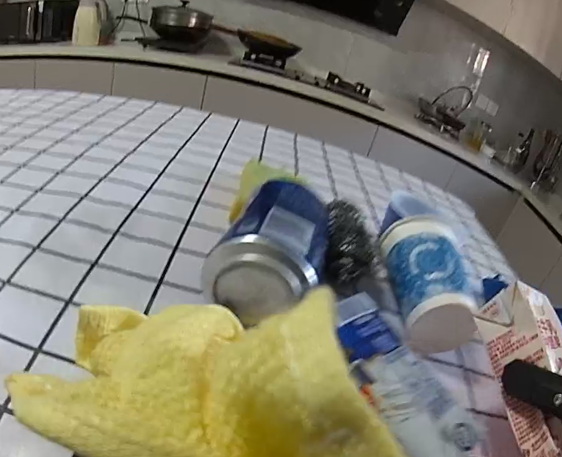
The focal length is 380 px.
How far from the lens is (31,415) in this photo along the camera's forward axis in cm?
5.8

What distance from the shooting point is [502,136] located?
2077 millimetres

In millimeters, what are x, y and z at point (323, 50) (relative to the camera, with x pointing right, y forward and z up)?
(276, 1933, 983)

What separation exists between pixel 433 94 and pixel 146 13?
164.0cm

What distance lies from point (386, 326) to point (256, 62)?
1.76m

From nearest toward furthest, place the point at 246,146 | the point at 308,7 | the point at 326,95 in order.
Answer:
the point at 246,146
the point at 326,95
the point at 308,7

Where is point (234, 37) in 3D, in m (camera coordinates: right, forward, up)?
(-0.194, 1.895, 1.058)

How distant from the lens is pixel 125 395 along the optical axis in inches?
2.59

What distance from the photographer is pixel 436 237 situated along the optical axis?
0.877 feet

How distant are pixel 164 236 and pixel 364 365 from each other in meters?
0.17

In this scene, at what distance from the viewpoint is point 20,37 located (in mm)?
1459

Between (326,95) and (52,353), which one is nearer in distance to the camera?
(52,353)

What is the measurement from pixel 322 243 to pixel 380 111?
1.53 m

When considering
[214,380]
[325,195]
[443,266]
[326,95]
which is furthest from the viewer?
[326,95]

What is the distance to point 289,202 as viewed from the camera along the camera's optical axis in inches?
9.22

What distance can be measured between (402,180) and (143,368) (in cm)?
55.5

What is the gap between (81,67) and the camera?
1.47 metres

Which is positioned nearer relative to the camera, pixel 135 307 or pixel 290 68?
pixel 135 307

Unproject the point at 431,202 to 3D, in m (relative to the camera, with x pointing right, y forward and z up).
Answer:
(0.228, 0.545, 0.048)

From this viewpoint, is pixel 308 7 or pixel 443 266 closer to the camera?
pixel 443 266

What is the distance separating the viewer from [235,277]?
0.19 m

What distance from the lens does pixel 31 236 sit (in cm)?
22.2

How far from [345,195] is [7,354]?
375 millimetres
